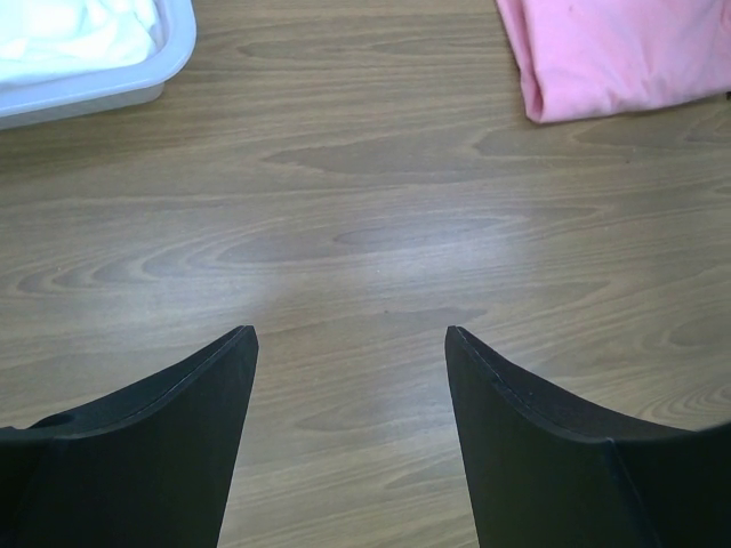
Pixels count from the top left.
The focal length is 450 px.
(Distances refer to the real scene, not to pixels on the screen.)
Operator: distance the spot at (329, 403) and the spot at (507, 530)
Round it.
Robot: About 30cm.
Operator: I need to know if the spot at (668, 275) is closer than 20cm to the camera. (Y/N)
Robot: N.
Operator: From this vantage point, how far off is the spot at (77, 125)? Round it.
Robot: About 34cm.
Operator: Kindly provide the distance between the spot at (77, 125) and the spot at (370, 251). Round it.
Robot: About 25cm.
